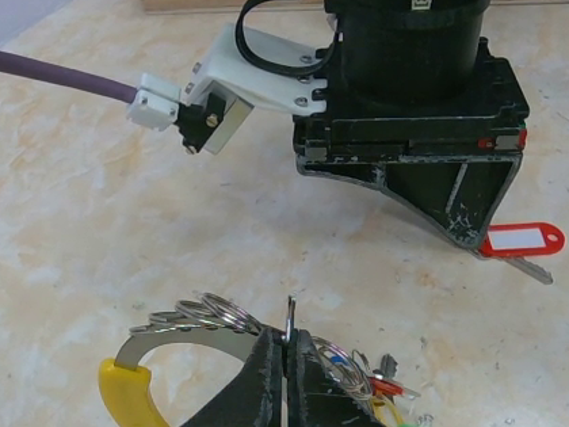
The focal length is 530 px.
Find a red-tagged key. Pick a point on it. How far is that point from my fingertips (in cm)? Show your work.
Where the fingertips would meet: pixel (287, 344), depth: about 14.9 cm
Red-tagged key: pixel (514, 240), depth: about 30.5 cm
Forward = object depth - fingertip depth = 30.5 - 14.9 = 15.6 cm
Right of the fingertips: about 13.2 cm
Down from the fingertips: about -4.0 cm
Total distance = sqrt(forward^2 + right^2 + down^2) = sqrt(15.6^2 + 13.2^2 + (-4.0)^2) = 20.8 cm
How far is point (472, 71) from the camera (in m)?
0.223
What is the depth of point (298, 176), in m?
0.362
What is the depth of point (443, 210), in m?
0.280
